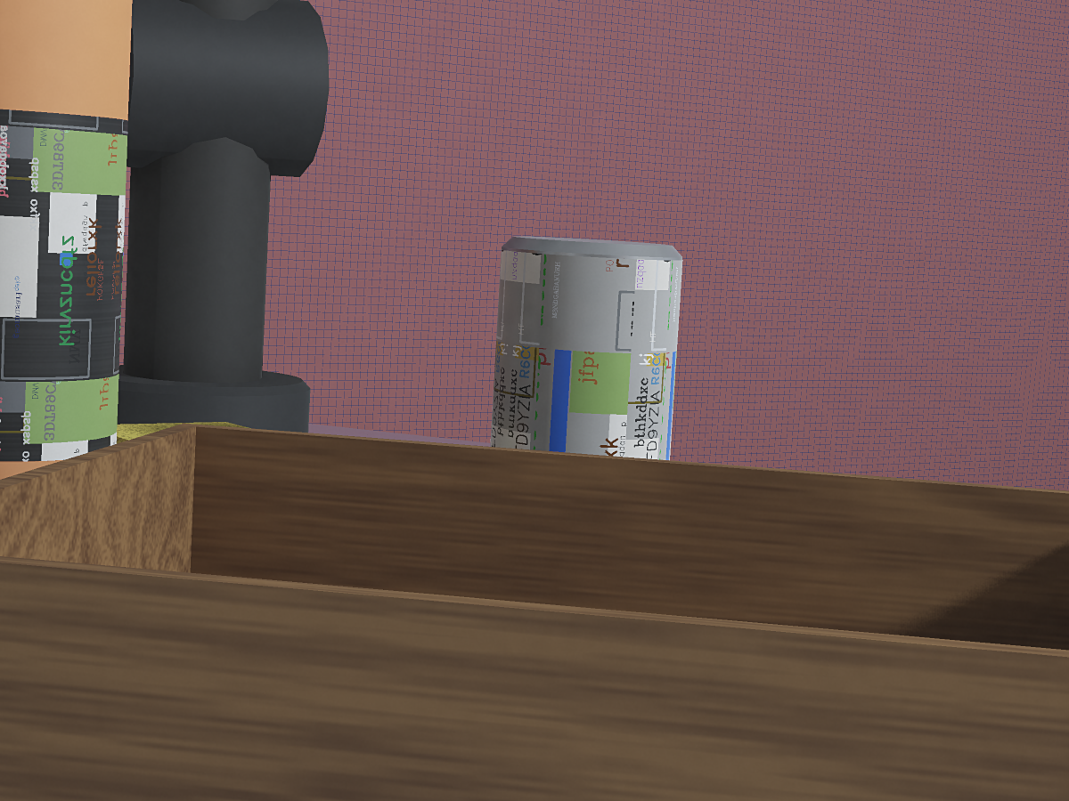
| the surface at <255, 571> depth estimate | 639 mm. |
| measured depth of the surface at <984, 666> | 371 mm. |
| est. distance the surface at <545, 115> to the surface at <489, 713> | 3282 mm. |
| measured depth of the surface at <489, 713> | 387 mm. |
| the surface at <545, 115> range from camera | 3618 mm. |
